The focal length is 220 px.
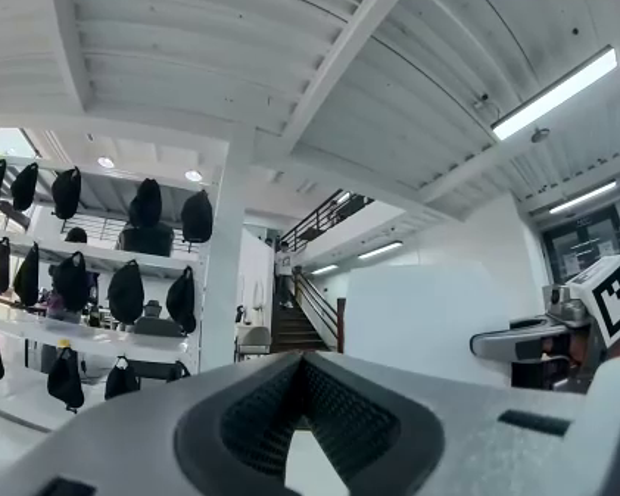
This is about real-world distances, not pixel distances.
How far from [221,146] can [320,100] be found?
3.085ft

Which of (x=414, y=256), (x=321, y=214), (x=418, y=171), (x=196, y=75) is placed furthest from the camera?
(x=321, y=214)

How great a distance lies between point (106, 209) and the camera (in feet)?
3.98

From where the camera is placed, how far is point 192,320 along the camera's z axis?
0.83 metres

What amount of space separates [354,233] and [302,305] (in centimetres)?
204.9

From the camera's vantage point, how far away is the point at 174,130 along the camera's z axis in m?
1.52

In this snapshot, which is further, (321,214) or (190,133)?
(321,214)

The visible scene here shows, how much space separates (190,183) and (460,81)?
6.902 feet

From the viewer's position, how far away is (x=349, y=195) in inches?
178.63

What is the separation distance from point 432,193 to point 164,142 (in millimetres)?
3144

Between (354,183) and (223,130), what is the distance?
1.44 m

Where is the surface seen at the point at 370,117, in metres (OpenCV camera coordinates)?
(0.556, -1.177, 1.799)

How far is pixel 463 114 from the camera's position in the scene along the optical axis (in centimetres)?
164.3

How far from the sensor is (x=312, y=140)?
2.08 m

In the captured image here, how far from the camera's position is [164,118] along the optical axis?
1.50 meters

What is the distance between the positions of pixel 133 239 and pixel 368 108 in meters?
2.00

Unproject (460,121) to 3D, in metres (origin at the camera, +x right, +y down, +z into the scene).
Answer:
(1.451, -1.197, 1.736)

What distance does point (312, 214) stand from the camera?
5.40m

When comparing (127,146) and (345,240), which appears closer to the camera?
(127,146)

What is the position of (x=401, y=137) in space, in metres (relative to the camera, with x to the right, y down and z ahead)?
(0.930, -1.106, 2.024)

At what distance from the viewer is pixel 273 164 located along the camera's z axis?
2.00 metres

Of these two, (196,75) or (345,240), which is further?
(345,240)

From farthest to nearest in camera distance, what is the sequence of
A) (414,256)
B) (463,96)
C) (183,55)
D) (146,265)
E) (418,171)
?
1. (414,256)
2. (418,171)
3. (463,96)
4. (183,55)
5. (146,265)
